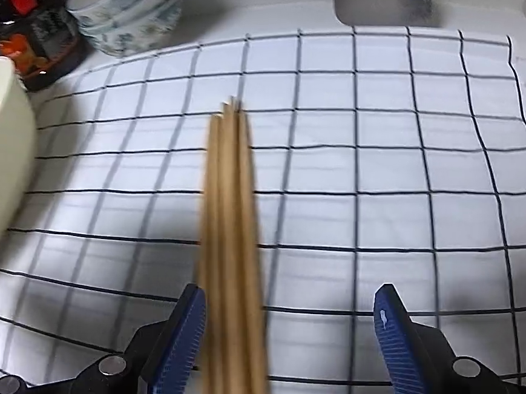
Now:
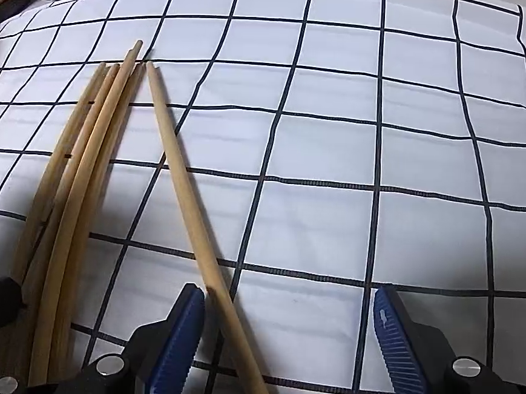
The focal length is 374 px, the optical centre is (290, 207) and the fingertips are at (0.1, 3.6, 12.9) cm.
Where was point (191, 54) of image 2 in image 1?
[275, 104]
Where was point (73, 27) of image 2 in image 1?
[159, 83]
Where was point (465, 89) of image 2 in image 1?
[474, 112]
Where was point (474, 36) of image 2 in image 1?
[477, 68]
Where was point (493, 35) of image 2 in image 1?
[490, 65]
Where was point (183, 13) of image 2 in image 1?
[259, 70]
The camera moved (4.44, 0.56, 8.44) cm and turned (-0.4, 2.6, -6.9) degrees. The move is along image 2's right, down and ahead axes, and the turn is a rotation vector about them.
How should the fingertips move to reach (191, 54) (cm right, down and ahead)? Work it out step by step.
Match in image 1: (275, 104)
Lens distortion: too large to triangulate
Estimated depth ≈ 20.4 cm
Right of the camera ≈ -5.9 cm
Down from the camera ≈ -9.2 cm
Offset = (right, down, depth) − fingertips = (-5.9, -9.2, 20.4) − (0.1, 3.6, 12.9) = (-6.0, -12.8, 7.5) cm
If I closed now, would that point be between the fingertips? no
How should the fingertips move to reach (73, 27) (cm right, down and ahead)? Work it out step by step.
Match in image 1: (159, 83)
Lens distortion: too large to triangulate
Estimated depth ≈ 22.1 cm
Right of the camera ≈ -16.2 cm
Down from the camera ≈ -13.5 cm
Offset = (right, down, depth) − fingertips = (-16.2, -13.5, 22.1) − (0.1, 3.6, 12.9) = (-16.3, -17.1, 9.2) cm
If I closed now, would that point be between the fingertips? no
